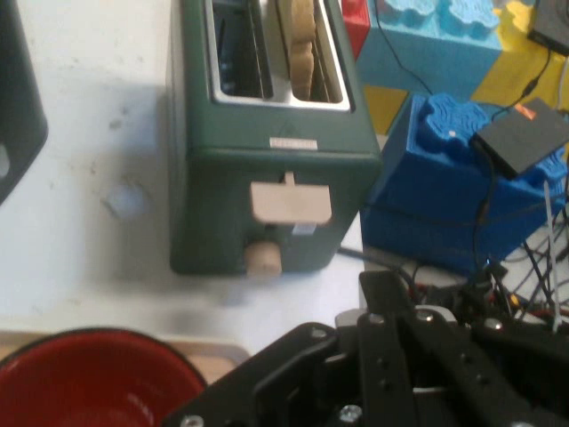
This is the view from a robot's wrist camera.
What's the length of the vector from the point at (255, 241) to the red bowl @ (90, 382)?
5.7 inches
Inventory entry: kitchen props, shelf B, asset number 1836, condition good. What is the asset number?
1836
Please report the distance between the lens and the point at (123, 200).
18.2 inches
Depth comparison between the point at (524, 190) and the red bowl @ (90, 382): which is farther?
the point at (524, 190)
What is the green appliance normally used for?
It is used for toasting slices of bread.
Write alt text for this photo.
A green toaster holding bread on a white surface, with a red bowl and colourful bricks nearby.
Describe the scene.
A dark green toaster with a slice of bread in one slot stands on a white surface. A red bowl with a dark rim sits at the lower left, and large blue and yellow toy-style bricks are at the right among black cables. Part of a black gripper shows at the bottom.
